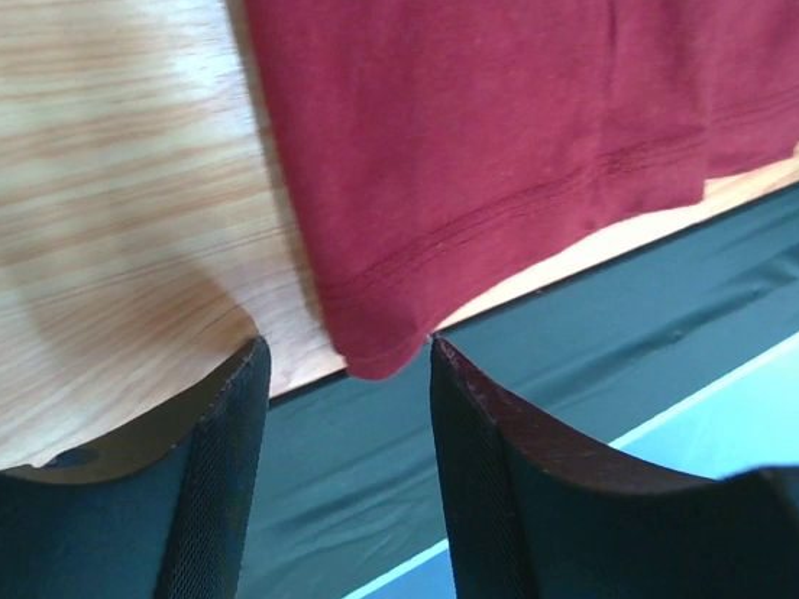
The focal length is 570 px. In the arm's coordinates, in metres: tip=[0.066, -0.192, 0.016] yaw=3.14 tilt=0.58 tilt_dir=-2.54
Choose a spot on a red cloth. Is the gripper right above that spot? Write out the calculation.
Red cloth: pixel (488, 94)
Spot straight below the gripper: (342, 351)
Gap right in the picture ~ 0.043 m
Gap up in the picture ~ 0.061 m
Picture right, in the arm's axes = (cos(yaw), sin(yaw)) = (cos(3.14), sin(3.14)) = (-1.000, 0.002)
Picture up, in the arm's axes = (-sin(yaw), cos(yaw)) = (-0.002, -1.000)
Move = gap right * picture right + gap up * picture up = 0.043 * (-1.000, 0.002) + 0.061 * (-0.002, -1.000) = (-0.043, -0.061) m
Target = tip + move = (0.066, -0.192) + (-0.043, -0.061) = (0.023, -0.253) m
Distance to move = sqrt((-0.043)**2 + (-0.061)**2) = 0.075 m
Lined up (within 0.02 m)? 0.075 >= 0.02, so no
